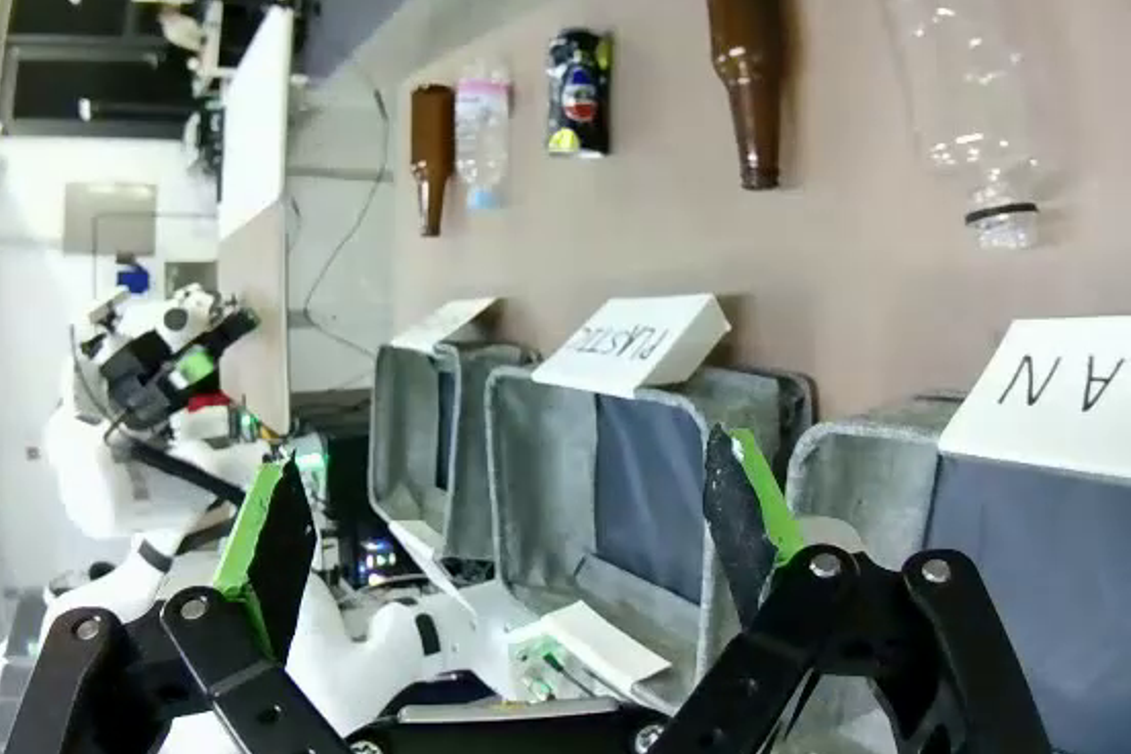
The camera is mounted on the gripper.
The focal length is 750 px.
What gripper opening do I need for the dark can at (578,54), in centimetres? Use a full sentence.
Answer:
The real width of the dark can at (578,54) is roughly 5.3 cm.
Can you tell how far the dark can at (578,54) is from the camera, in centimetres? Use a full sentence.
Answer:
The dark can at (578,54) appears at a camera distance of 63.0 cm.
